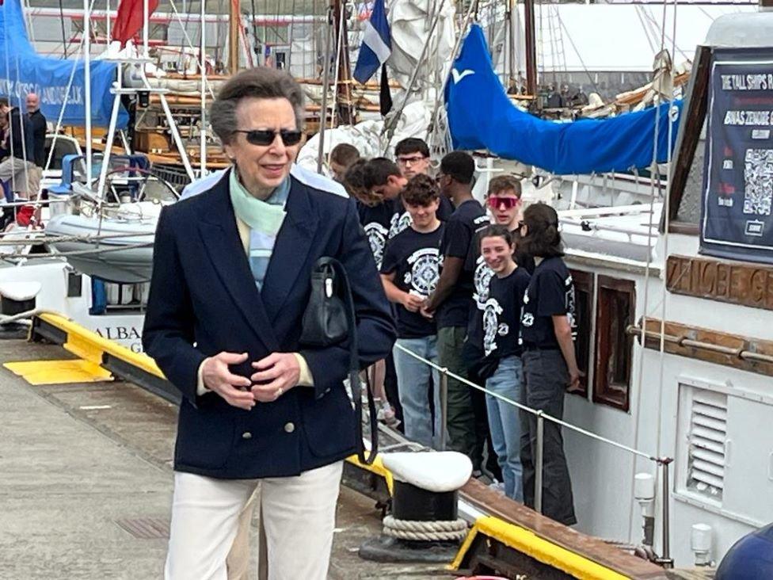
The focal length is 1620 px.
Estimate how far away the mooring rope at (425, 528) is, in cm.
630.9
